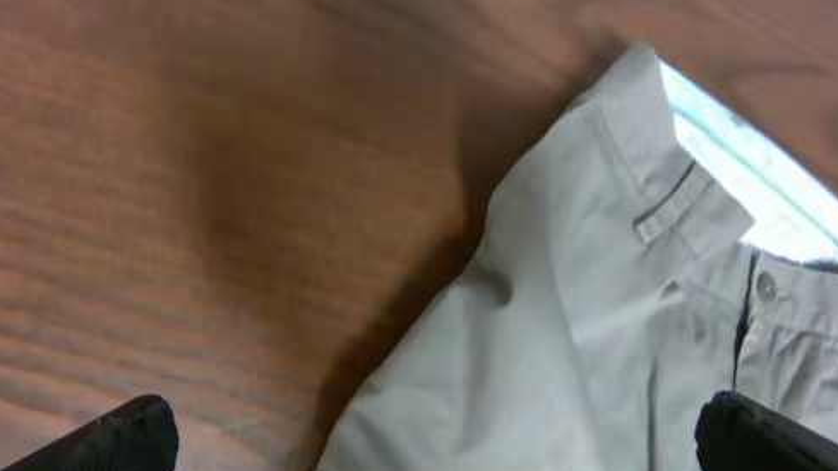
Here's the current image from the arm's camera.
[request] Please report the distance between the fingertips and the shorts near <624, 345>. (in cm) A rough figure will do.
[reply] 19 cm
[request] From the wrist camera view, how far is the button near <766, 285> from the fingertips? (in cm) A rough figure will do.
[reply] 28 cm
